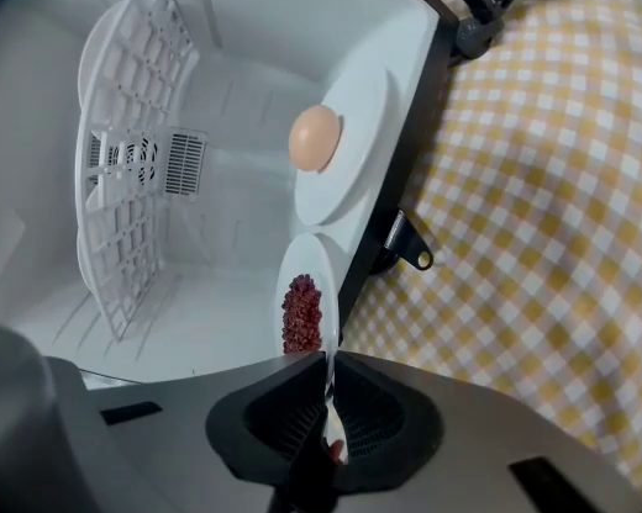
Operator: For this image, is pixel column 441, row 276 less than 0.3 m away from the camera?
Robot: Yep.
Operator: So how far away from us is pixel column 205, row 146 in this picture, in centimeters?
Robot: Roughly 22.7 cm.
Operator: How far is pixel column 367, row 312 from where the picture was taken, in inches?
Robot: Roughly 7.6 in.
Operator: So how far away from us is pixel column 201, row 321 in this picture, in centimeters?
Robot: Roughly 21.3 cm.
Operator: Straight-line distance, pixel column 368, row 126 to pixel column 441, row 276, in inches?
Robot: Roughly 4.5 in.
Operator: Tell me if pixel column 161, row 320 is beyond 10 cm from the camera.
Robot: Yep.
